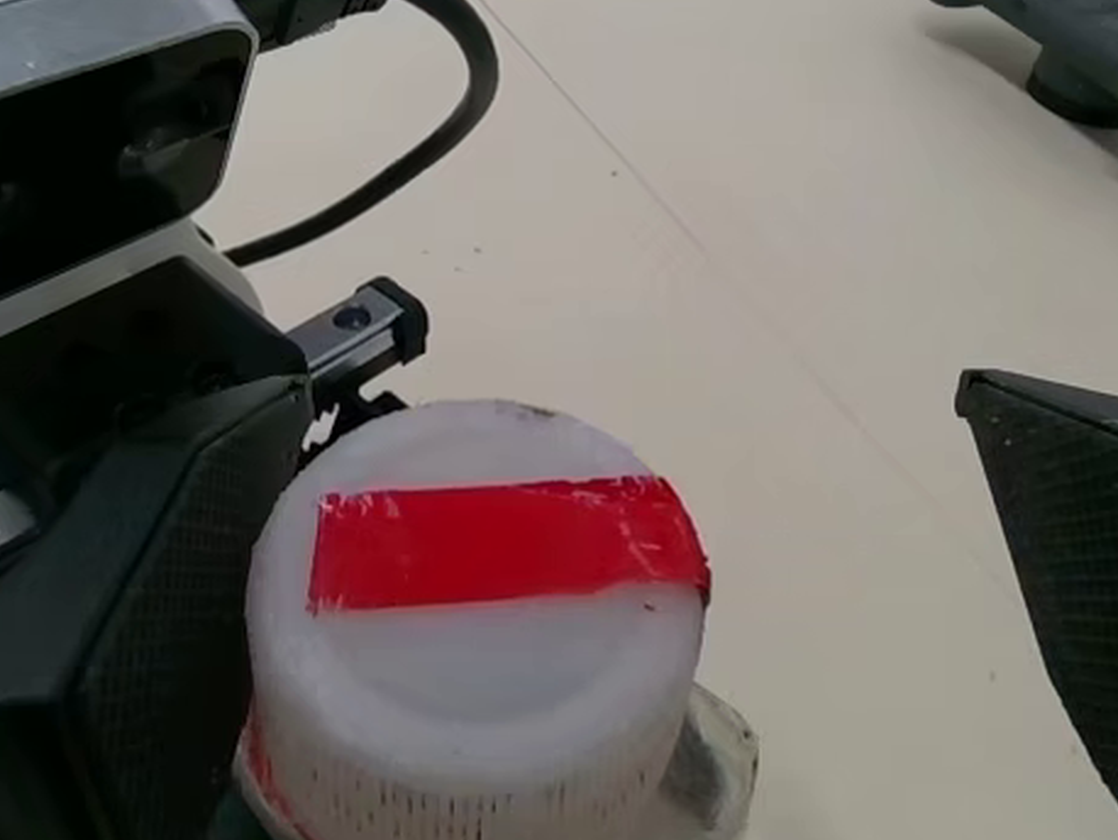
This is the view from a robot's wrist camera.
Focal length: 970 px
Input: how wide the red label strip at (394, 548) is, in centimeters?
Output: 1.0 cm
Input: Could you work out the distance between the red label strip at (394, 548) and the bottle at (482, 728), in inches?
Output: 0.7 in
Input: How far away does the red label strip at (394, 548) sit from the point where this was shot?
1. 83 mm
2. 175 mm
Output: 1.
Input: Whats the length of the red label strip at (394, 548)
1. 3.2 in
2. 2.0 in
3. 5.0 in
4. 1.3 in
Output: 4.
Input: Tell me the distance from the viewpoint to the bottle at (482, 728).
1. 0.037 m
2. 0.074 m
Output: 2.
